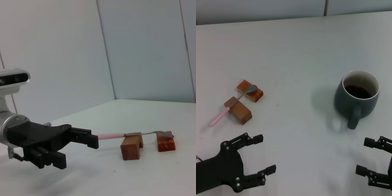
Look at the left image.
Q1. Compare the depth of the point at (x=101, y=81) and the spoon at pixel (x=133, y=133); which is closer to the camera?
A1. spoon at pixel (x=133, y=133)

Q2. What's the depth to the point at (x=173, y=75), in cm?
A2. 79.3

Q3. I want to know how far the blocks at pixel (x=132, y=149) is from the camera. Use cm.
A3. 46.0

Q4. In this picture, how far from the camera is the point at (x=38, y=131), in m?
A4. 0.406

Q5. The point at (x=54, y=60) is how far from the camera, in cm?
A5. 93.3

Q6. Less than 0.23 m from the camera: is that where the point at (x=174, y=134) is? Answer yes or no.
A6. No

